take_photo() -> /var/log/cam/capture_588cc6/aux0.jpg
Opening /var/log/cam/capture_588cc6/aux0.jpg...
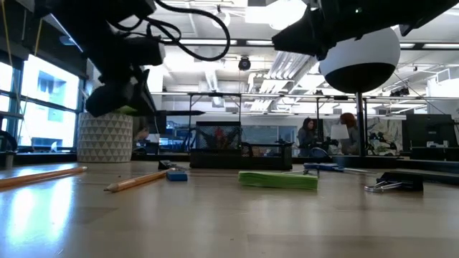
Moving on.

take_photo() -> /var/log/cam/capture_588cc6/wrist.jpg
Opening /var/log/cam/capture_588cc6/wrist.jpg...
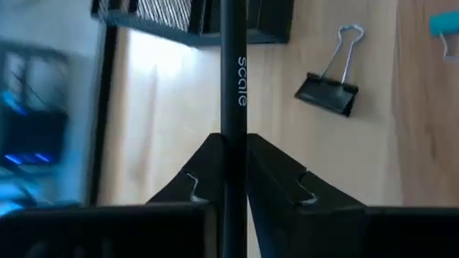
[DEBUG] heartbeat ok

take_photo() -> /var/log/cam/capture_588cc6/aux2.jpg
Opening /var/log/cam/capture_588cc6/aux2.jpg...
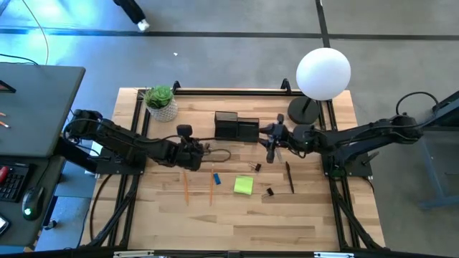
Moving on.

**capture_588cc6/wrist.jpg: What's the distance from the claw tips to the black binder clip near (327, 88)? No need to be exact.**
Close to 109mm.

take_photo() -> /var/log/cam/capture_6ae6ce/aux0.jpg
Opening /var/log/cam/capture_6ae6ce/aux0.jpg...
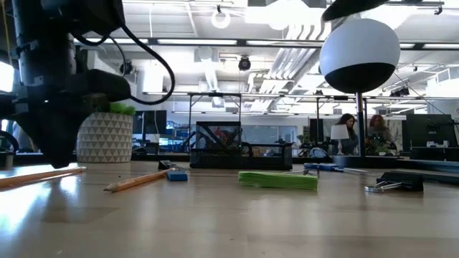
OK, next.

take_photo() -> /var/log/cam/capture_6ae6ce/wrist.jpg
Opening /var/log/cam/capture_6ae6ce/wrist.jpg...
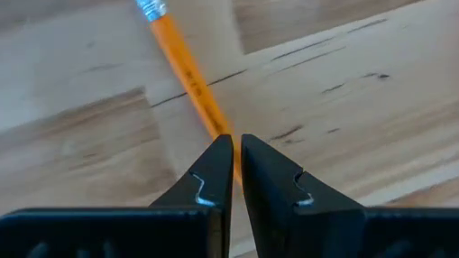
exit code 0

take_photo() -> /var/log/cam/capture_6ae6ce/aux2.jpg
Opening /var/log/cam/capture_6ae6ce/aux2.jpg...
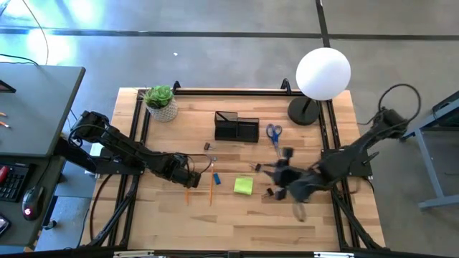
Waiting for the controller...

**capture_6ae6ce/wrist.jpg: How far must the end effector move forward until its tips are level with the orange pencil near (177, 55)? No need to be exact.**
Close to 9mm.

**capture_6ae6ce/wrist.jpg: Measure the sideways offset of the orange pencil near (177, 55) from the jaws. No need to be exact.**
Should be 24mm left.

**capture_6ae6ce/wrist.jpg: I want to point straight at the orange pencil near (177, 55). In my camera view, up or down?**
Go up to aim at the orange pencil near (177, 55).

